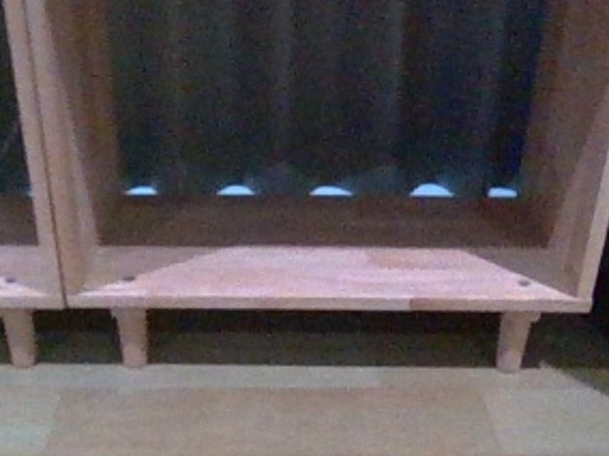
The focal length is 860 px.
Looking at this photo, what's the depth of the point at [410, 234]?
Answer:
About 118.0 cm.
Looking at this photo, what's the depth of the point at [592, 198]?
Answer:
About 99.2 cm.
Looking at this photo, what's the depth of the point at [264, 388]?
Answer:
About 99.0 cm.
